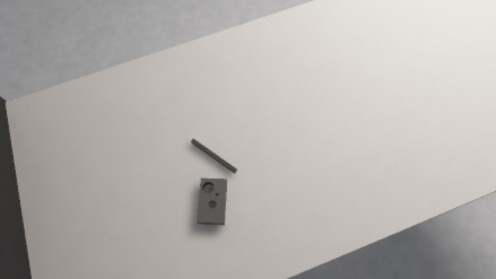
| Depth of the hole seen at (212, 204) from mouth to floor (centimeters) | 0.9 |
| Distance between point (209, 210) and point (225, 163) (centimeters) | 13.2 |
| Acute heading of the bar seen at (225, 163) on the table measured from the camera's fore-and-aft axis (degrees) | 53 |
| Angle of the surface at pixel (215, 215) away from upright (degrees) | 89 |
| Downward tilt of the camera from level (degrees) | 66 |
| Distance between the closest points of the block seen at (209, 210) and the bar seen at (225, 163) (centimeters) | 2.9 |
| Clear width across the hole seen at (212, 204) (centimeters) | 2.1 |
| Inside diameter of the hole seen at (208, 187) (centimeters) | 3.0 |
